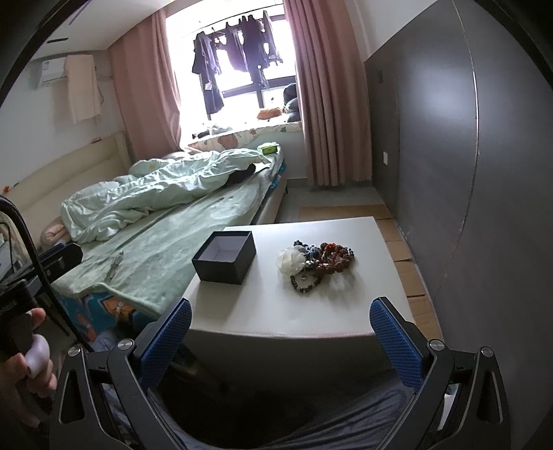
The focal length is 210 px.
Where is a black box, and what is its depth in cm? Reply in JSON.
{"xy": [221, 268], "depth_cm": 40.8}
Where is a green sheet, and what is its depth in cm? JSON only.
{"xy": [154, 272], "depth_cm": 50.0}
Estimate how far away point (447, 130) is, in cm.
50.8
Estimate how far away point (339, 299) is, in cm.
34.6
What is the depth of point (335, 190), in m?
1.88
